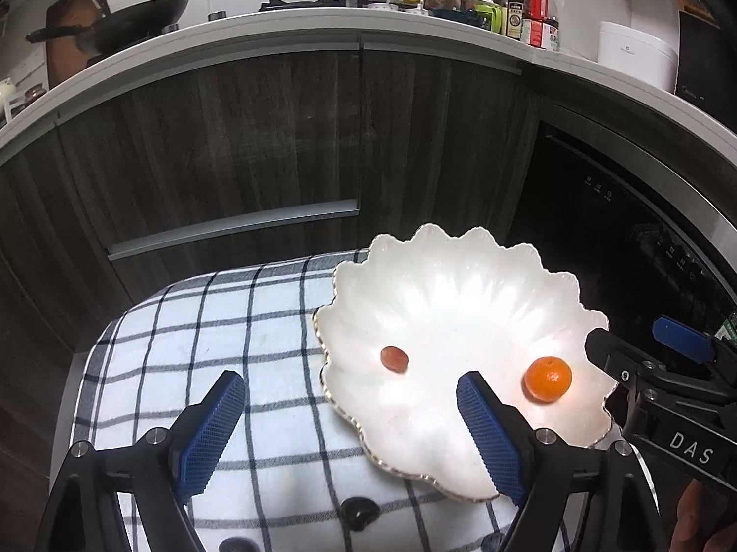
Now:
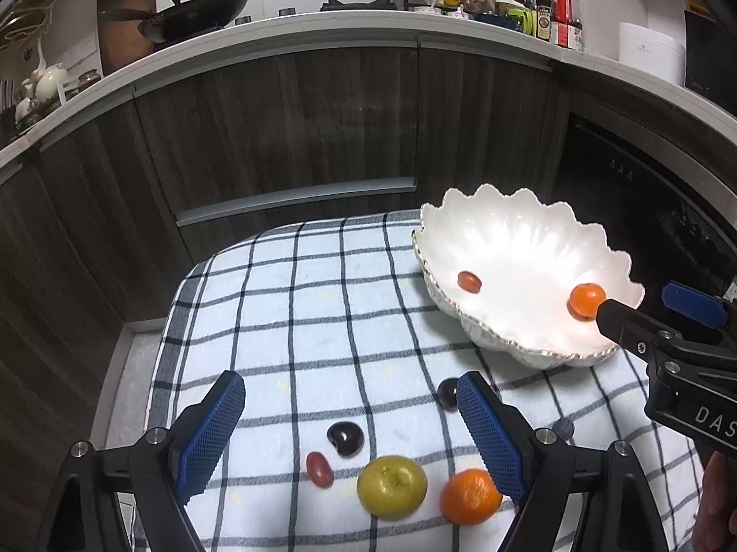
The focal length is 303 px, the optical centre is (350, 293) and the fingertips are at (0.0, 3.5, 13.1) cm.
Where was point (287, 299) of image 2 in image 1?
[185, 381]
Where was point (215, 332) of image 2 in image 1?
[118, 416]
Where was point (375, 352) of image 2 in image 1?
[274, 455]
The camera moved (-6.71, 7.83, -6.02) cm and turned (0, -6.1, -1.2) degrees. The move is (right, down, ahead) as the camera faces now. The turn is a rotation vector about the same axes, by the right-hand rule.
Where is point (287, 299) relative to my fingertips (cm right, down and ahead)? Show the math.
Match in image 1: (185, 381)
Lens distortion: too large to triangulate
Depth by eye ≈ 34.0 cm
Right of the camera ≈ -7.2 cm
Down from the camera ≈ 0.8 cm
Offset = (right, down, depth) − fingertips = (-7.2, 0.8, 34.0) − (0.0, 3.5, 13.1) = (-7.2, -2.7, 20.9) cm
Would the fingertips close on that exact spot? no
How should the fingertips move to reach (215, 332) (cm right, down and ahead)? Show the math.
Match in image 1: (118, 416)
Lens distortion: too large to triangulate
Depth by eye ≈ 31.0 cm
Right of the camera ≈ -14.9 cm
Down from the camera ≈ 4.3 cm
Offset = (right, down, depth) − fingertips = (-14.9, 4.3, 31.0) − (0.0, 3.5, 13.1) = (-14.9, 0.8, 17.9) cm
Would the fingertips close on that exact spot? no
